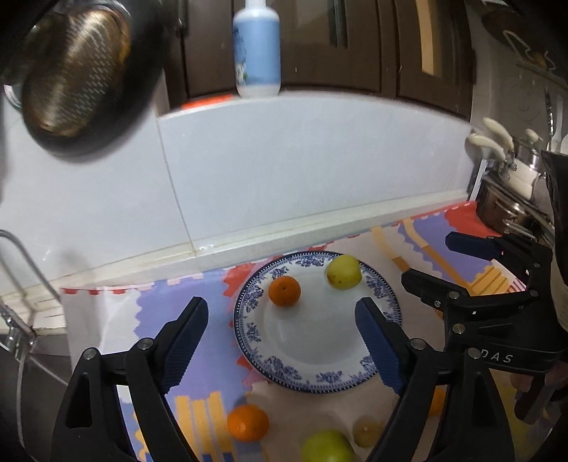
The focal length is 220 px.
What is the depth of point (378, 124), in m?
0.28
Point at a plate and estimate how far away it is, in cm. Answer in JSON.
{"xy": [308, 347], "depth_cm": 23.1}
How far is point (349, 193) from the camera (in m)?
0.34
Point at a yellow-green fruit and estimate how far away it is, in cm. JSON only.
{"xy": [344, 272], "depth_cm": 27.3}
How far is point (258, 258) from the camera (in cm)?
34.1
